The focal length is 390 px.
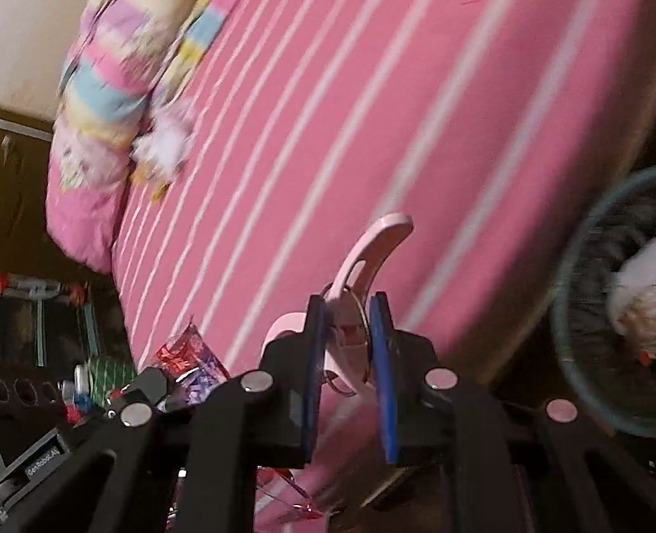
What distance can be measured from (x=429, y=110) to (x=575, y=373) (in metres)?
0.301

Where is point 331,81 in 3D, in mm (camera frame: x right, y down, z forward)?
(2, -177, 345)

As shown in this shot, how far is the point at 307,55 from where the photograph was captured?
0.383 m

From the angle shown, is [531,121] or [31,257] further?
[31,257]

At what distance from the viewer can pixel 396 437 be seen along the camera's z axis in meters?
0.074

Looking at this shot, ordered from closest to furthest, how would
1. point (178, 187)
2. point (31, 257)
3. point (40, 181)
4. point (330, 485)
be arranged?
point (330, 485) < point (178, 187) < point (40, 181) < point (31, 257)

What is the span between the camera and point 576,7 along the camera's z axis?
0.699 feet

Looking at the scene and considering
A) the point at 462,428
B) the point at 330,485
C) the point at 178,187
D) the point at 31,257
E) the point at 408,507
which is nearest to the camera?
the point at 462,428

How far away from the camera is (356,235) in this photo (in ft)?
1.049

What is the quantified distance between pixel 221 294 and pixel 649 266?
1.904ft

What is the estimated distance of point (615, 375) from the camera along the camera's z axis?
0.364 m

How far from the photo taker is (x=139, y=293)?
670 millimetres

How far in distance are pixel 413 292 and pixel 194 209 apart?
1.154ft

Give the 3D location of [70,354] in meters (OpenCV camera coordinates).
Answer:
(-1.214, 0.456, 1.525)

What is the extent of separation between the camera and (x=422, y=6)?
271mm

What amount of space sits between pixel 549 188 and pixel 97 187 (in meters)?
0.851

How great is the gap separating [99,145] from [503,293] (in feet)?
2.649

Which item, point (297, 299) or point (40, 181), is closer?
point (297, 299)

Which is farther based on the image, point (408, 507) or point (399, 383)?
point (408, 507)

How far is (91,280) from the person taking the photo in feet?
6.564

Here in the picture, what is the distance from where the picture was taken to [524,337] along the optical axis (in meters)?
0.449

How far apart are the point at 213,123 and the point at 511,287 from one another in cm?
45.1

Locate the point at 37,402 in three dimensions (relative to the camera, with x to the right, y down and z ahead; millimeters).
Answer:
(-208, 106, 211)
